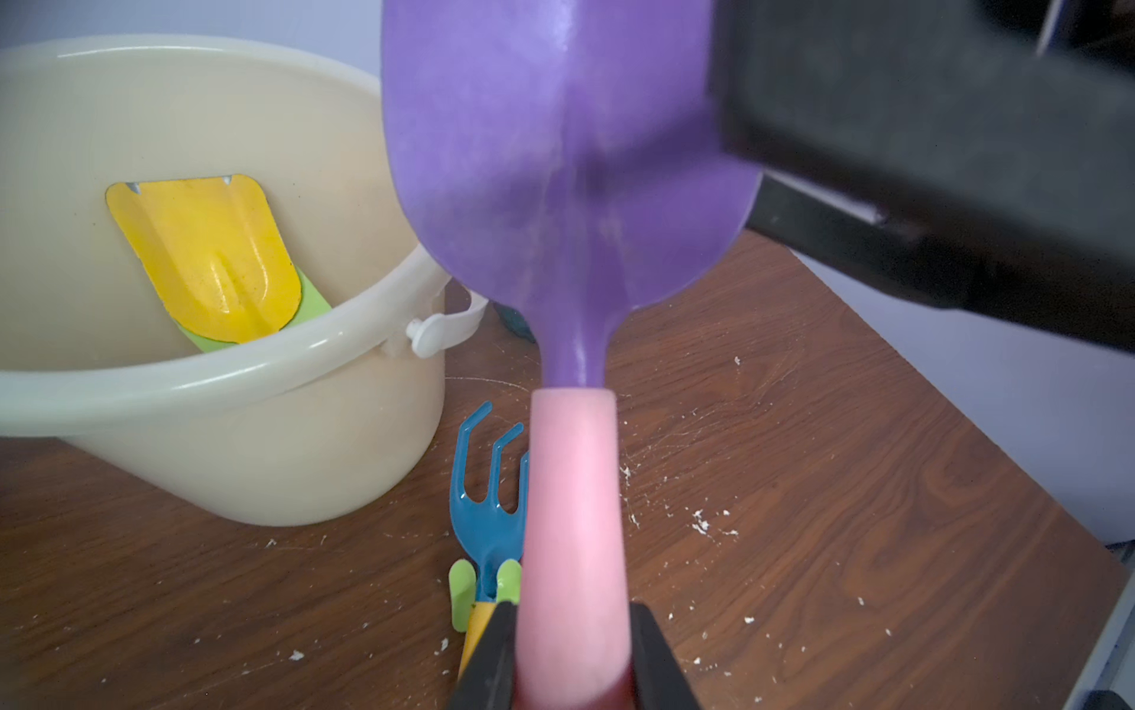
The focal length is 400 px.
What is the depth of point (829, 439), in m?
0.380
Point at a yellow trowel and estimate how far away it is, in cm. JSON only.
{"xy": [198, 228], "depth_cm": 22.9}
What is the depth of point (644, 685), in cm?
6.6
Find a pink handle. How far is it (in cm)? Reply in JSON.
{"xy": [573, 615], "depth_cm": 6.8}
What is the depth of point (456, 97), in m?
0.078
